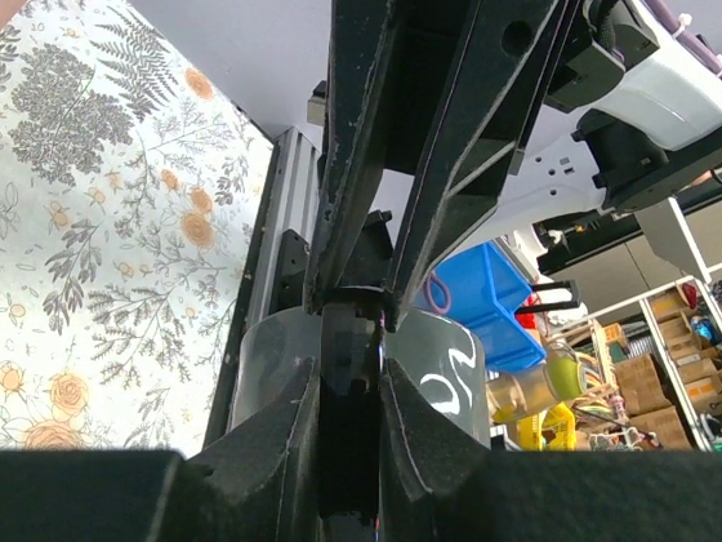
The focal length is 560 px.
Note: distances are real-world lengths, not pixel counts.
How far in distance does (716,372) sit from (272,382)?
420.2cm

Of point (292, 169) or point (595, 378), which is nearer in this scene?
point (292, 169)

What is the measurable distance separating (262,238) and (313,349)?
1.636ft

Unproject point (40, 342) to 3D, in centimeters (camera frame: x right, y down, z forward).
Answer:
(-21.6, 4.8, 37.1)

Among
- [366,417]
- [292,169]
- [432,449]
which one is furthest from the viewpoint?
[292,169]

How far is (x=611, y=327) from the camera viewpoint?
4260 mm

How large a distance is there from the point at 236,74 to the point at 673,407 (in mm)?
3754

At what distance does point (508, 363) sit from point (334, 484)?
92.9 cm

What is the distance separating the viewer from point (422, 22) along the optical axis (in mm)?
167

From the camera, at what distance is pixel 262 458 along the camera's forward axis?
0.257 ft

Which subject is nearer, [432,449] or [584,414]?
[432,449]

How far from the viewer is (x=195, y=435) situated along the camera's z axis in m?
0.44

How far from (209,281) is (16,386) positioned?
209 mm

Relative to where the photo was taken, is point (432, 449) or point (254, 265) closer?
point (432, 449)

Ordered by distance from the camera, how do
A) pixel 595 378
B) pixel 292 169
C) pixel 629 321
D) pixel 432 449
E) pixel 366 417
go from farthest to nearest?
pixel 629 321 > pixel 595 378 > pixel 292 169 > pixel 366 417 > pixel 432 449

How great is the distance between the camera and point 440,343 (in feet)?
0.52

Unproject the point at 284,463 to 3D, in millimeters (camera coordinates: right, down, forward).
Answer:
(-11, 27, 75)

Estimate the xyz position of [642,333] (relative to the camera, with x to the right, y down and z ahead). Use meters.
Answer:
(2.106, 0.468, 4.104)

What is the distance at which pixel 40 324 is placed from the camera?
37.6 cm

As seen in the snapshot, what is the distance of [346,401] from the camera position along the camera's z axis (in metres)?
0.12

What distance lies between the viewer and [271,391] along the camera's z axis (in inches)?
5.91

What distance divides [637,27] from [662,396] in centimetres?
396.2

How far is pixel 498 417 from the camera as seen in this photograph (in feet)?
2.91
